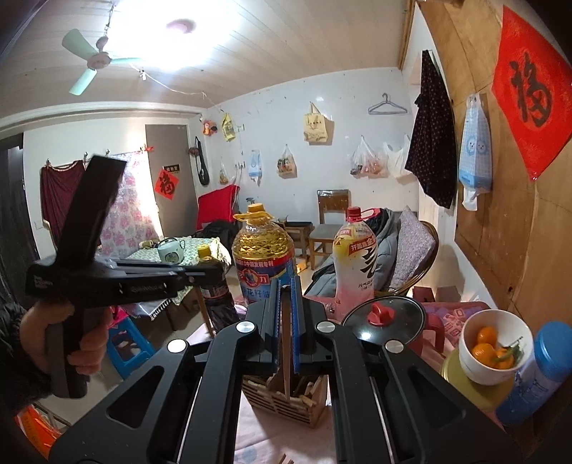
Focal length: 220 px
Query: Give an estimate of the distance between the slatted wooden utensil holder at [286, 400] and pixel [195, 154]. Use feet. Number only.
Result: 11
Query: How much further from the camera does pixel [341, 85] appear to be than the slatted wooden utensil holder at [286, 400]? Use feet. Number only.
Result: 6
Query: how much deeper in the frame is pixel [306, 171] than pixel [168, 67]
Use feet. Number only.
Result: 4
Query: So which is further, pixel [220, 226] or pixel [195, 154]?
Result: pixel [195, 154]
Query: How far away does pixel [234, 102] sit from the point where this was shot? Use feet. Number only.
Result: 8
